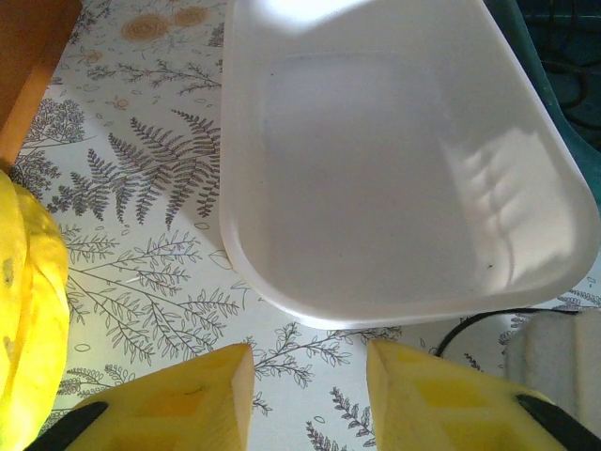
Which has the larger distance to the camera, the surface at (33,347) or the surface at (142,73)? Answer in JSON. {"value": "surface at (142,73)"}
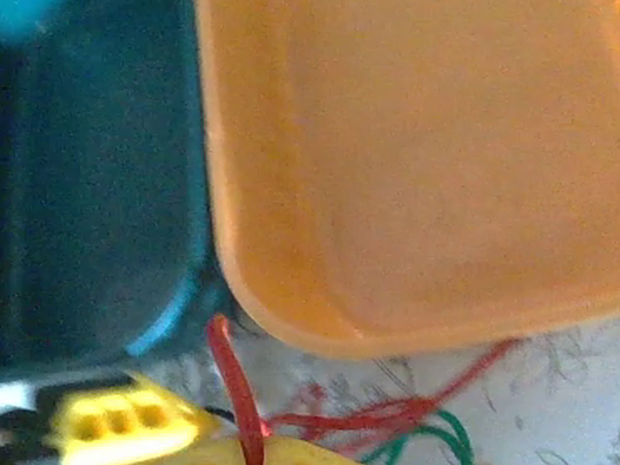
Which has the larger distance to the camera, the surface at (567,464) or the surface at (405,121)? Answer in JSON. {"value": "surface at (405,121)"}
